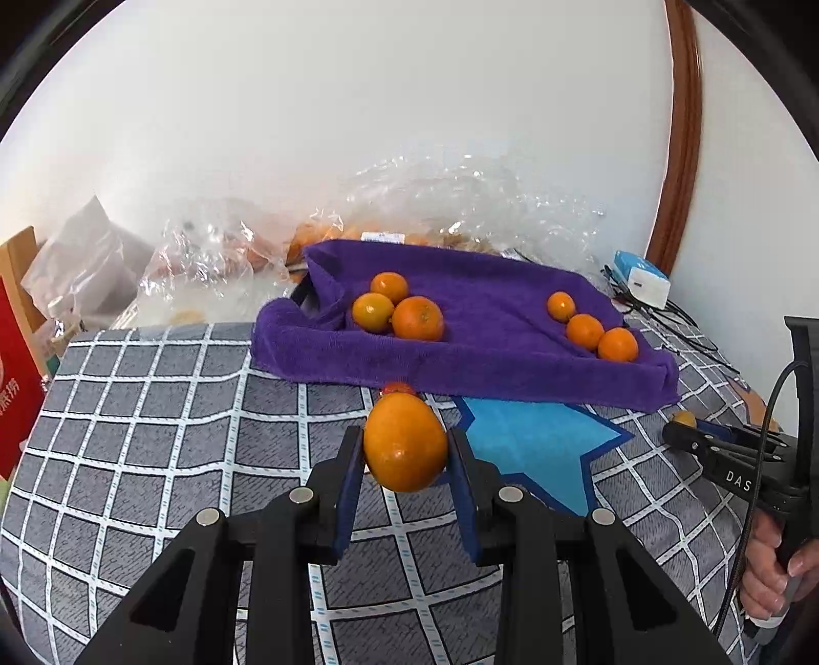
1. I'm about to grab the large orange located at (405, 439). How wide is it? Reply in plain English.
Side to side, the width of the large orange located at (405, 439) is about 2.9 cm.
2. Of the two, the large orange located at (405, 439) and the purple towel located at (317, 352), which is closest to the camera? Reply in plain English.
Between the large orange located at (405, 439) and the purple towel located at (317, 352), the one closer to the camera is the large orange.
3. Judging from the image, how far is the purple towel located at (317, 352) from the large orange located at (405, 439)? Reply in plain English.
A string stretched from the purple towel located at (317, 352) to the large orange located at (405, 439) would measure 11.2 cm.
